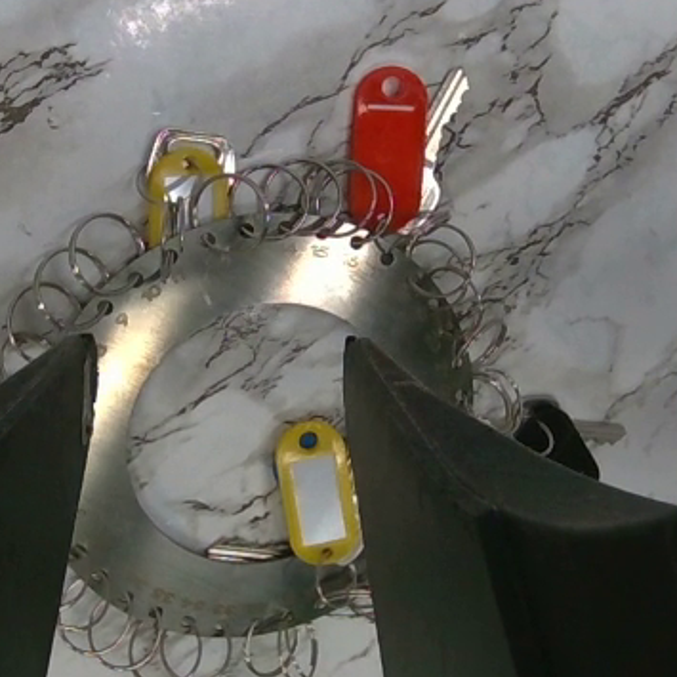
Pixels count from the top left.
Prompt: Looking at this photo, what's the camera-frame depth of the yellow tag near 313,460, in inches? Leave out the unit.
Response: 9.1

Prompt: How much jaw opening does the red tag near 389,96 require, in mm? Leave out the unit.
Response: 22

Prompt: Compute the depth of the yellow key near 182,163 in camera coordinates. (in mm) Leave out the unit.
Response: 207

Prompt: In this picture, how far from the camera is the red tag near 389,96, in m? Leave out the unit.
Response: 0.221

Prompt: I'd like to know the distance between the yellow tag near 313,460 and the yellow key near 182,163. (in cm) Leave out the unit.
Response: 10.0

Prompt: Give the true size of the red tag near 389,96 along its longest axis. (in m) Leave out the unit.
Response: 0.046

